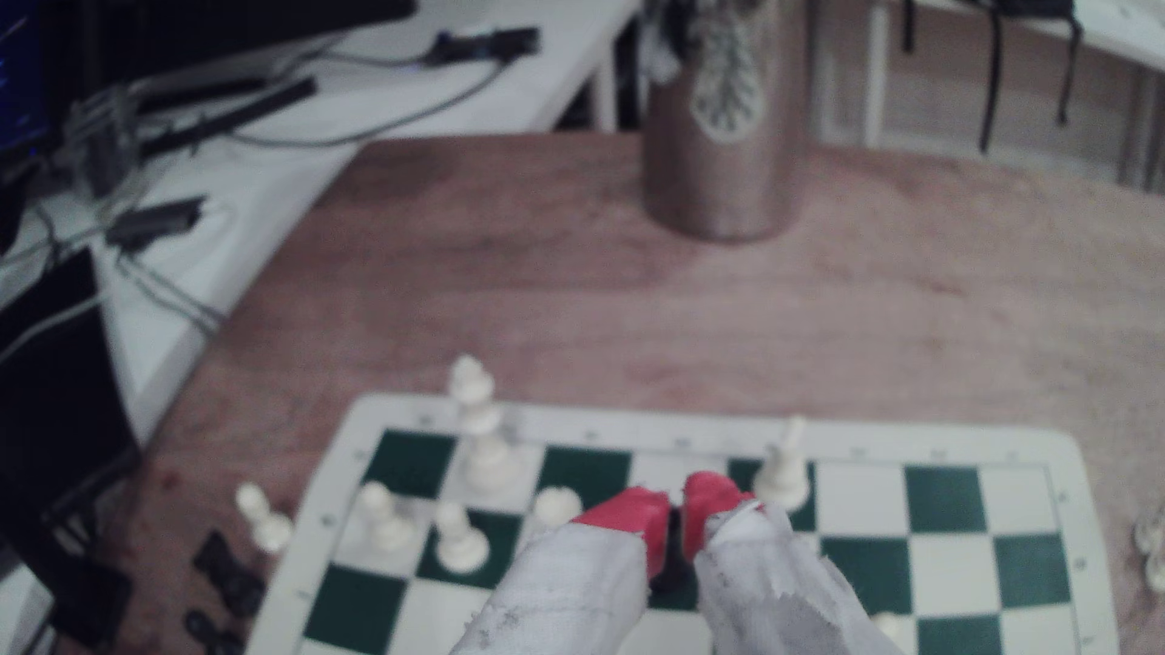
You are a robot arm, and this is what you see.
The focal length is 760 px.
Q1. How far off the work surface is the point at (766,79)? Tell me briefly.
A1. Relative to the work surface, the height of the point at (766,79) is 9.6 cm.

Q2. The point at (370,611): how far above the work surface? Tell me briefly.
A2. Measured up from the work surface, the point at (370,611) is at 0.0 cm.

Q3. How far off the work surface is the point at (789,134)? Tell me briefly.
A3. Relative to the work surface, the height of the point at (789,134) is 6.0 cm.

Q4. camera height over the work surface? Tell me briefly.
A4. The lens's height over the work surface is 23.5 cm.

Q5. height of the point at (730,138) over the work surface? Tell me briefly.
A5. The point at (730,138) is 6.3 cm above the work surface.

